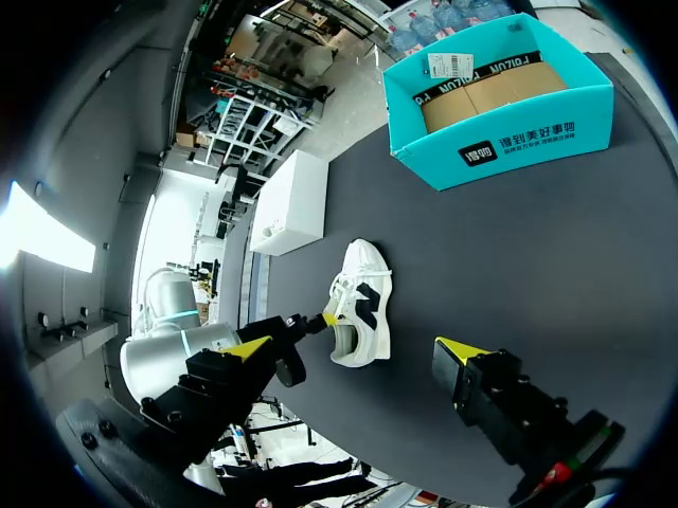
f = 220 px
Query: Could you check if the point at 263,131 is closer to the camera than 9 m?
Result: Yes
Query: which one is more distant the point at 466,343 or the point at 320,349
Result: The point at 320,349 is further away.
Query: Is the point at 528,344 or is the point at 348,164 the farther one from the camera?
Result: The point at 348,164, it's more distant.
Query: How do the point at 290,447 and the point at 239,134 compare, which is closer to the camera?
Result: Should be the point at 290,447.
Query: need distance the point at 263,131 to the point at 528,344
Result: Close to 4.835 m.
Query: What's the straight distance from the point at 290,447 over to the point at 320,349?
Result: Roughly 2.840 m.
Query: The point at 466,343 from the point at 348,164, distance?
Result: 0.623 m
